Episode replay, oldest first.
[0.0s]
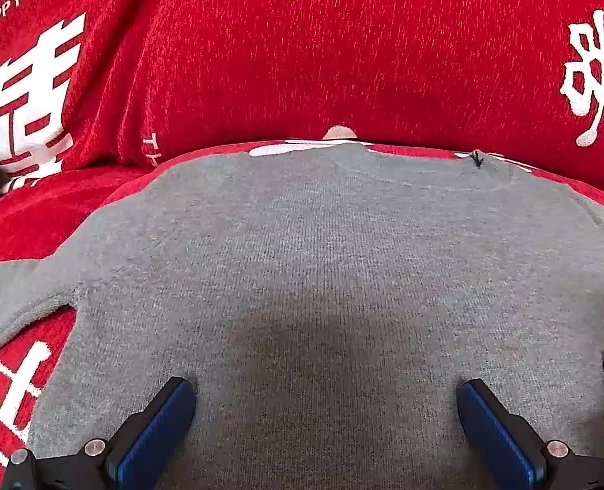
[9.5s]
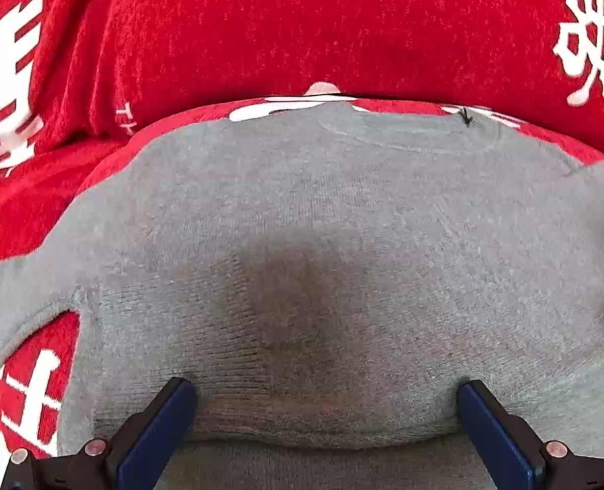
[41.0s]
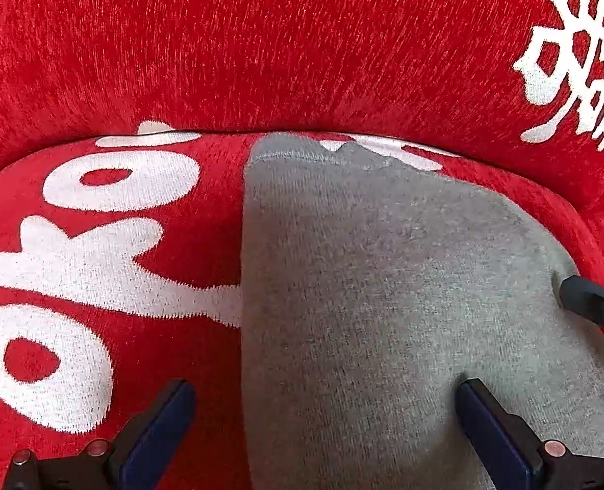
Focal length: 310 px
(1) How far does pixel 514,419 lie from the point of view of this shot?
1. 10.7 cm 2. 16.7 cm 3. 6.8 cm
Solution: 3
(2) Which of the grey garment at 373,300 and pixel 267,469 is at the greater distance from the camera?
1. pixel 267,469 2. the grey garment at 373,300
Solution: 2
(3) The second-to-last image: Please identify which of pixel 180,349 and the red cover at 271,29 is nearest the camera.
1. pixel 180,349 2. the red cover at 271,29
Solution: 1
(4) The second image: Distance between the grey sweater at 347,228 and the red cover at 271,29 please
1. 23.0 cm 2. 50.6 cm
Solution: 1
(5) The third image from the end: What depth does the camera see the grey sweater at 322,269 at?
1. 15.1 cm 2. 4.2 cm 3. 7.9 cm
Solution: 1
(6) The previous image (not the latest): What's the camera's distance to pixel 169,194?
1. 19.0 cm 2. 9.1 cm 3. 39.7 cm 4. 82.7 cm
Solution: 1
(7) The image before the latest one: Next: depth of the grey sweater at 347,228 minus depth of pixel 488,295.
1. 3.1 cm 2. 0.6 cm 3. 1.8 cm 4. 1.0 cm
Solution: 1
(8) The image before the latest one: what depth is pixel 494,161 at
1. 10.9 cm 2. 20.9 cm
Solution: 2
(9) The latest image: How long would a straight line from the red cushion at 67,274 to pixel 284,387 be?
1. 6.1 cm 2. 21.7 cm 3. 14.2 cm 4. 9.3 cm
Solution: 3
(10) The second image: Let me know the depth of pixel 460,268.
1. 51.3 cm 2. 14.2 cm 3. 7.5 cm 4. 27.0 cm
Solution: 2
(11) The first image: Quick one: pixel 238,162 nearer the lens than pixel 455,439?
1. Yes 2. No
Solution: 2
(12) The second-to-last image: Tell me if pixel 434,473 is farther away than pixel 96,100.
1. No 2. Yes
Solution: 1
